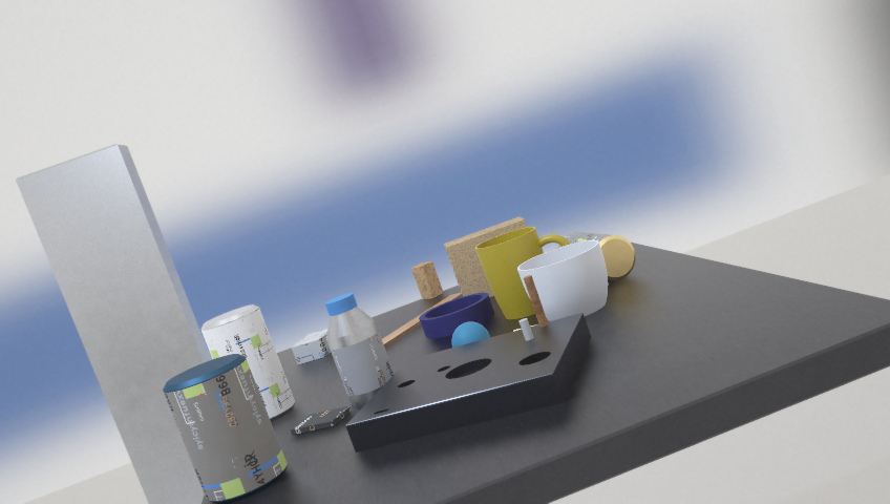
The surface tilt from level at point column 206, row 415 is 90 deg.
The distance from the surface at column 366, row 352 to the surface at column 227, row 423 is 7.4 inches.
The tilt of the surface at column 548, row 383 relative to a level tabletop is 90 deg.
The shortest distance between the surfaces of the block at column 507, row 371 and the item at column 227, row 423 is 2.5 inches.
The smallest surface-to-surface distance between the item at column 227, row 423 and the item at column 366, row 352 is 4.6 inches.
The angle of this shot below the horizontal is 7 deg.
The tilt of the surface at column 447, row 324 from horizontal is 90 deg.
